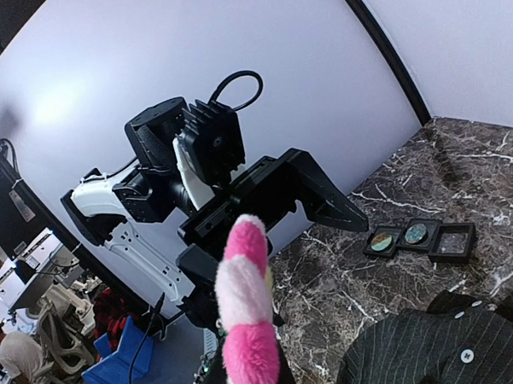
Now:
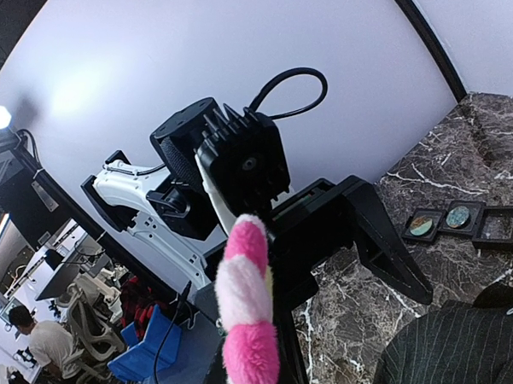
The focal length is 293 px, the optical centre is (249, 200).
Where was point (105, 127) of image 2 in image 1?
[84, 142]
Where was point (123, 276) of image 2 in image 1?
[94, 288]
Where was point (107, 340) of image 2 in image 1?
[76, 353]
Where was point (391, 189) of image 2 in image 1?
[355, 208]
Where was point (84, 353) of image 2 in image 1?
[54, 366]
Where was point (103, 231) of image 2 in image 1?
[79, 243]
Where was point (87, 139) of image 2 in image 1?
[66, 152]
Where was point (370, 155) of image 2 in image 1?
[336, 176]
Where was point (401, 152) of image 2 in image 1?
[366, 173]
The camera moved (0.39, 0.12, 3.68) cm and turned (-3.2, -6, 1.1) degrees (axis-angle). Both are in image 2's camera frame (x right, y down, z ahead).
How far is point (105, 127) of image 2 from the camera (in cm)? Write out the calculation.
Same point in image 1: (84, 142)
Lens distortion: too large to triangulate
Estimated depth ≈ 63.3 cm
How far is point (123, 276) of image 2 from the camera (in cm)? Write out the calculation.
Same point in image 1: (94, 288)
Lens distortion: too large to triangulate
Estimated depth ≈ 119.4 cm
